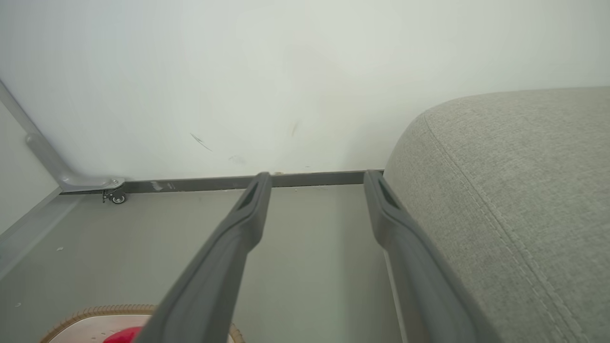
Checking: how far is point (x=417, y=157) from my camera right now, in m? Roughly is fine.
0.28 m
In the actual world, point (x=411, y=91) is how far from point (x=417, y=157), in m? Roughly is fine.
0.35 m
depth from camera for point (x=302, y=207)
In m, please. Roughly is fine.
0.70 m
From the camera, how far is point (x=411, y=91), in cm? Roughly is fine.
55 cm
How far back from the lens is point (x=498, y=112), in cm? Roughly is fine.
24 cm
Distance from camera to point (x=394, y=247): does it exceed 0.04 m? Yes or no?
Yes
